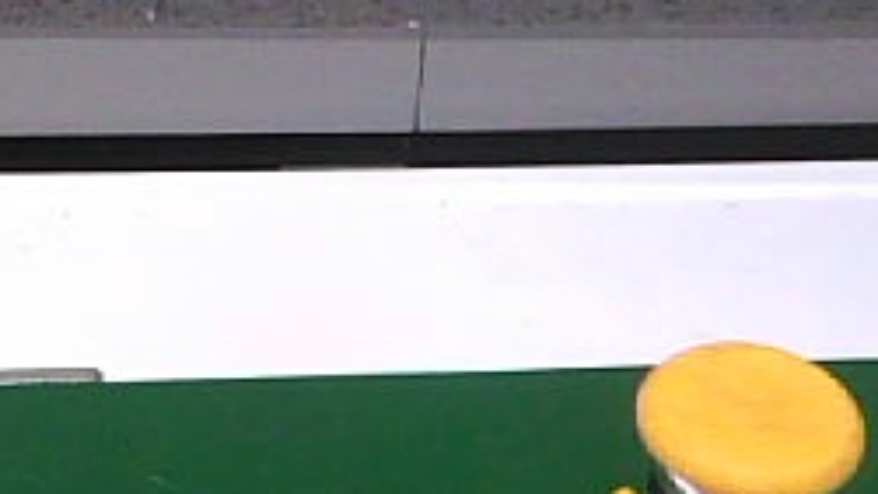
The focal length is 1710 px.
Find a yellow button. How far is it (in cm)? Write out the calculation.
Location: (753, 425)
Opposite edges: (638, 425), (862, 425)
Span in pixels = 862 - 638 = 224 px
True span: about 3.8 cm
Distance = focal length * true span / span in pixels = 1710 * 3.8 / 224 = 29.0 cm
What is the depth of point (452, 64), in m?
0.572
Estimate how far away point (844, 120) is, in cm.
59.5
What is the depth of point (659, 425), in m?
0.298
